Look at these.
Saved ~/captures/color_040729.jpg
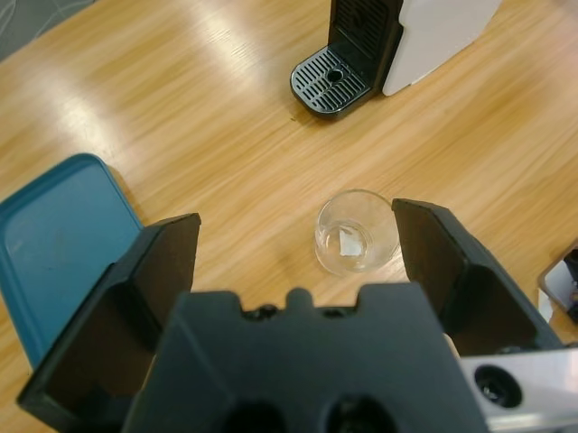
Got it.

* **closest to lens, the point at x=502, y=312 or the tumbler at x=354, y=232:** point at x=502, y=312
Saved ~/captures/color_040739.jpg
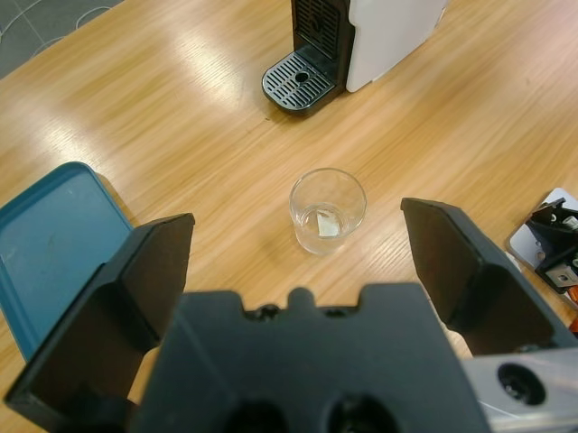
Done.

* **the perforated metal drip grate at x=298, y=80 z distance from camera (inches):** 14.3
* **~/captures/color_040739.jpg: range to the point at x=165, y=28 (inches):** 16.9
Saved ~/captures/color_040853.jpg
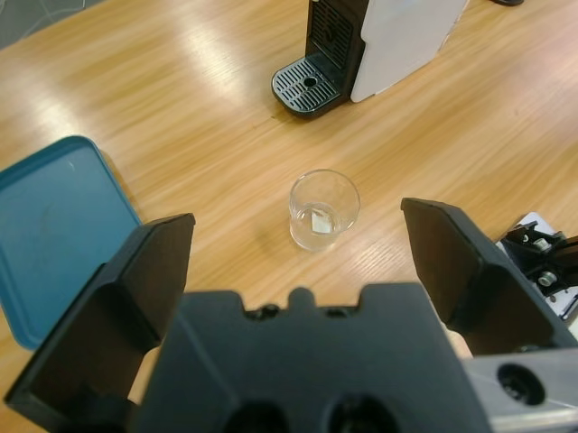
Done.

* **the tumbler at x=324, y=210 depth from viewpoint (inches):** 13.7
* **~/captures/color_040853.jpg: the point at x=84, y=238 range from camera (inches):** 12.7
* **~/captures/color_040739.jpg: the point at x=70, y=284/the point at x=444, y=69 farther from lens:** point at x=444, y=69
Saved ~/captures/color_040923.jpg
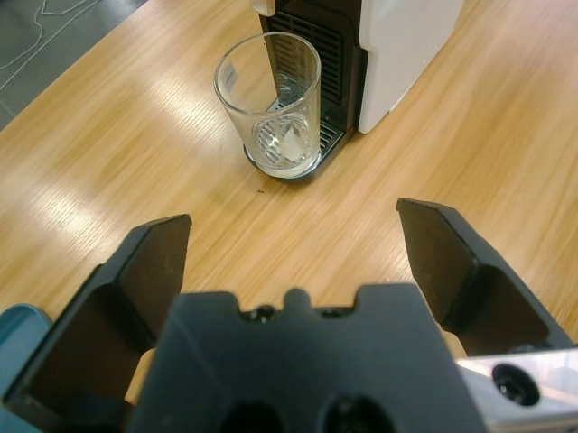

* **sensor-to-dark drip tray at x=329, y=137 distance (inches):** 10.0
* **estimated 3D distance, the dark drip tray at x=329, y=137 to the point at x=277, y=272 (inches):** 5.4
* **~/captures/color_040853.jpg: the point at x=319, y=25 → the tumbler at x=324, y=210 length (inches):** 9.0
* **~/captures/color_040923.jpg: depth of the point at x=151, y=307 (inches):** 3.3
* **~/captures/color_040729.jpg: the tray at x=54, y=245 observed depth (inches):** 12.3
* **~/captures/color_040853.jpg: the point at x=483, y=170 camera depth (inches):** 15.0
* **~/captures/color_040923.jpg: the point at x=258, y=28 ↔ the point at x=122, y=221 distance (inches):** 11.8
